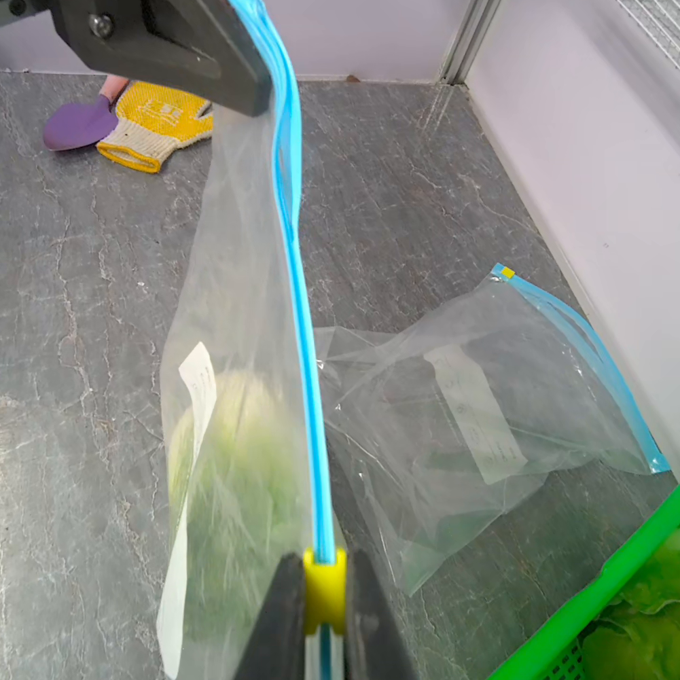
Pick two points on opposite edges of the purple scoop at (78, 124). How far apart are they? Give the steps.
True size ≈ 10.9 cm
Edge pixels: (46, 146), (119, 98)
Size in pixels = sqrt((119 - 46)^2 + (146 - 98)^2) = 87 px
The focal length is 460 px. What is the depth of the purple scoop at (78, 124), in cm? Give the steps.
Depth = focal length * true size / size in pixels = 460 * 10.9 / 87 = 57.6 cm
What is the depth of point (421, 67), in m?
0.768
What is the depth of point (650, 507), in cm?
45.1
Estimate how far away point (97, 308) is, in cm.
44.2
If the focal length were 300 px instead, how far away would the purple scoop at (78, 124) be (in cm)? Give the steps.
Depth = focal length * true size / size in pixels = 300 * 10.9 / 87 = 37.6 cm
